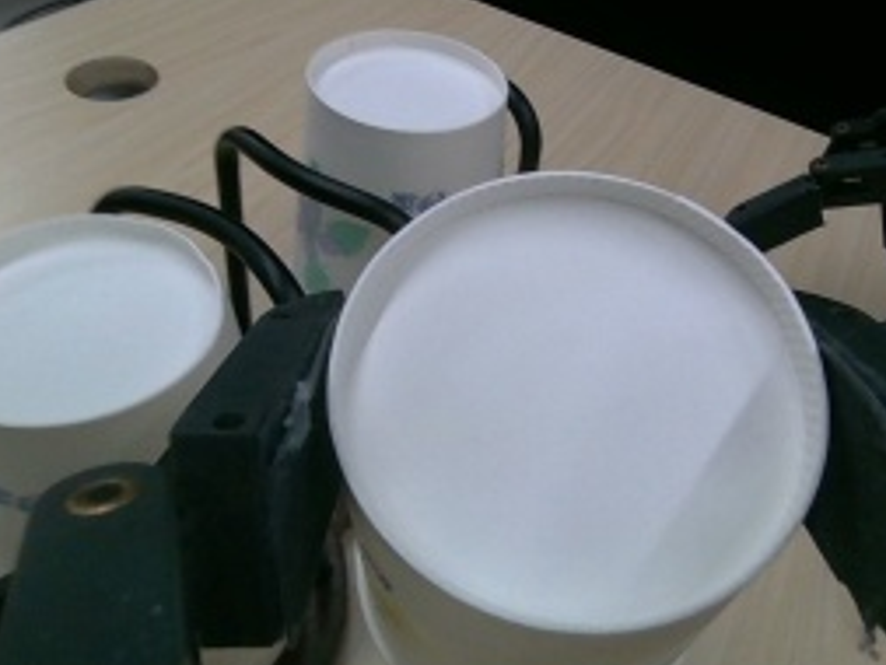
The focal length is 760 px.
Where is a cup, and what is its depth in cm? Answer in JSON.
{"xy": [579, 404], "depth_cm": 7.8}
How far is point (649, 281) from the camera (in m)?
0.08
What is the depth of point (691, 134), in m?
0.48
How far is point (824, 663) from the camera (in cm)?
25.1
